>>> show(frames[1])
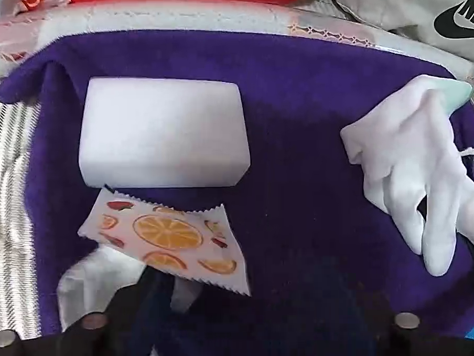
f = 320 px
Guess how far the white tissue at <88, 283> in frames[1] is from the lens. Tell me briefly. That's 4.2 in.
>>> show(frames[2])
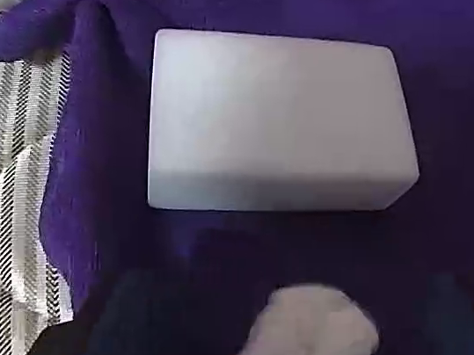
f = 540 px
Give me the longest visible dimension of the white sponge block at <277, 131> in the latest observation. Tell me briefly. Around 3.1 in long.
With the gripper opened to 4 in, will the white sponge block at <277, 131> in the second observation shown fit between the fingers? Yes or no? yes
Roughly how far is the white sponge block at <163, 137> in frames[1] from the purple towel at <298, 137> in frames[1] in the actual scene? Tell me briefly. Approximately 3.7 in.
